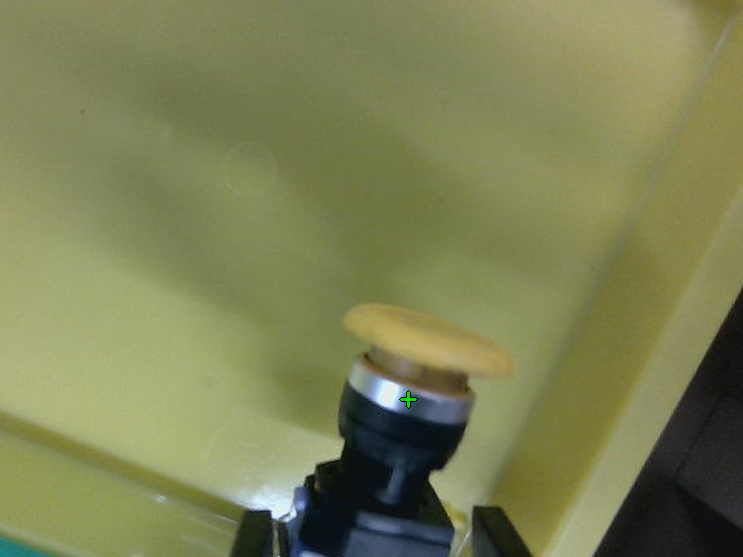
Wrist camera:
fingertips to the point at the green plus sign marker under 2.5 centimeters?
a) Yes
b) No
b
